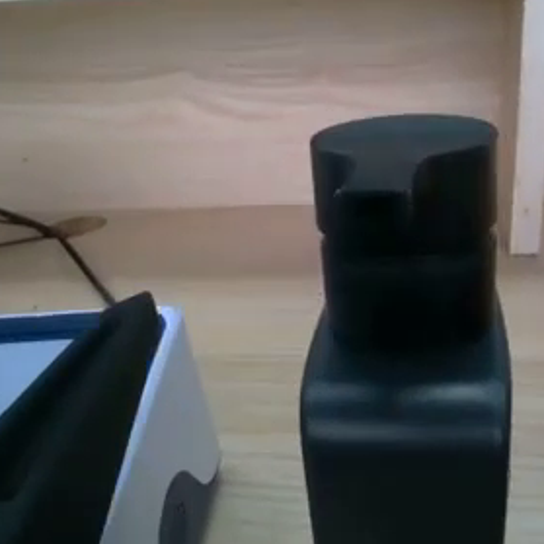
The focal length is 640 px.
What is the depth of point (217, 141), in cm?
47.2
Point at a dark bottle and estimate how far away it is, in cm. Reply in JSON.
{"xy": [404, 472], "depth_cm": 9.2}
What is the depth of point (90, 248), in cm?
44.1
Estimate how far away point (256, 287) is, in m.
0.377
